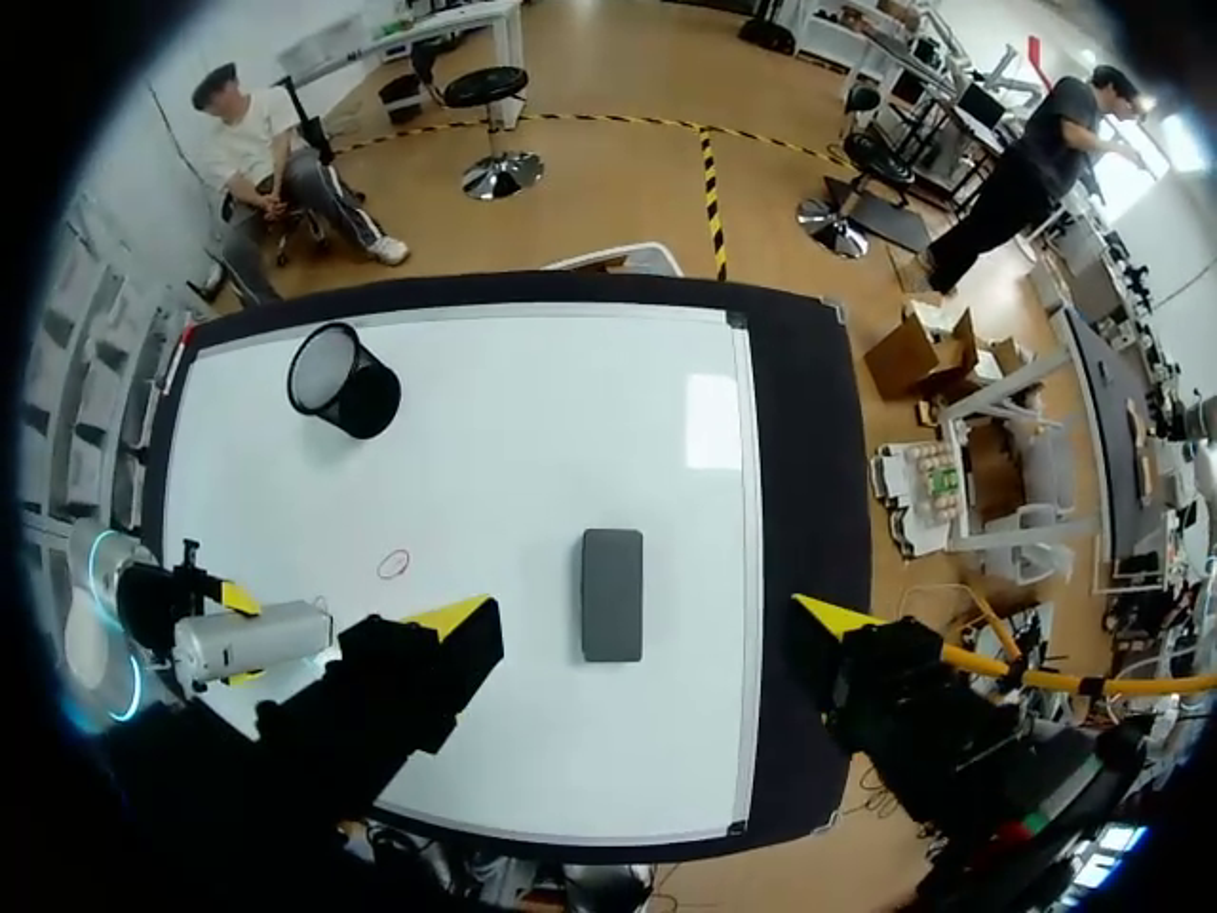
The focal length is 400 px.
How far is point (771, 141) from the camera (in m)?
1.623
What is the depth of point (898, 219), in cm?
156.5
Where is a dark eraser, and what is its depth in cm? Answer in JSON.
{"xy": [611, 588], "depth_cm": 30.7}
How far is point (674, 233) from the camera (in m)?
1.381
